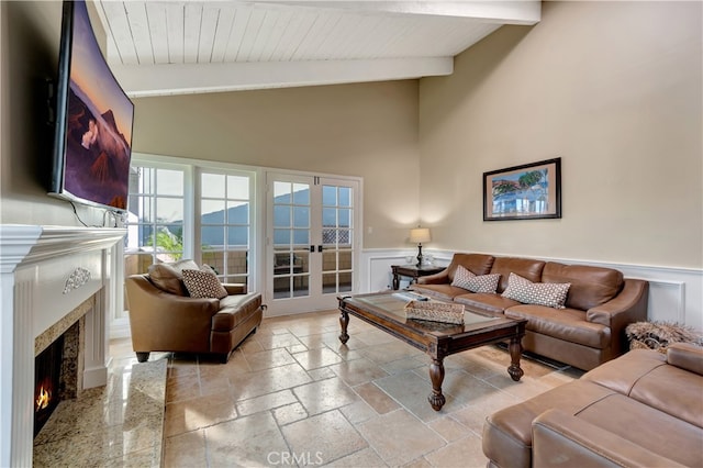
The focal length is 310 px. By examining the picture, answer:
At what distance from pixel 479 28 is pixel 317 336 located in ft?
14.2

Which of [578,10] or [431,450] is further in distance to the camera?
[578,10]

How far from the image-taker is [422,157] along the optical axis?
5.37 m

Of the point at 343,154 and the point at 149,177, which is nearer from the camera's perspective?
the point at 149,177

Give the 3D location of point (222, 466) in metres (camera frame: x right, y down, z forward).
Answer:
(-0.64, 1.15, 1.55)

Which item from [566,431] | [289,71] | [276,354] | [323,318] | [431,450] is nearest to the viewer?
[566,431]

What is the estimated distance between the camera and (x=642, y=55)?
2879 mm

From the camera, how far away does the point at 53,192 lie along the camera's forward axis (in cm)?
129

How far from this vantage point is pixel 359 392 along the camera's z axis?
7.38 ft

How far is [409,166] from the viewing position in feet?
17.6

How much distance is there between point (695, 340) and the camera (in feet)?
7.77

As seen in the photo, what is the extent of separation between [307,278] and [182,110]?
2627 millimetres

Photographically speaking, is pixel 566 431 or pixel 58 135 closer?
pixel 566 431

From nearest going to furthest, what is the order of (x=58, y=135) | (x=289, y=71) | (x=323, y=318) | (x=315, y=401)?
(x=58, y=135) → (x=315, y=401) → (x=289, y=71) → (x=323, y=318)

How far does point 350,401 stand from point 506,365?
149 centimetres

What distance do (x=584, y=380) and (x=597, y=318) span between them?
1.22 m

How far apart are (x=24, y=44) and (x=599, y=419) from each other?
2637mm

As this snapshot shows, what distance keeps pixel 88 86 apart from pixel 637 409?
9.13ft

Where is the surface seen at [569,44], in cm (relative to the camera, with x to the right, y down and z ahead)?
(237, -206, 341)

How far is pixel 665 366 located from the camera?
5.51ft

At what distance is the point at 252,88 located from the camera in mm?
3676

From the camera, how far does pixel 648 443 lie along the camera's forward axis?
1.12 metres

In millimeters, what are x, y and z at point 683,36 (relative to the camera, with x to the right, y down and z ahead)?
(2796, -1659, 2643)
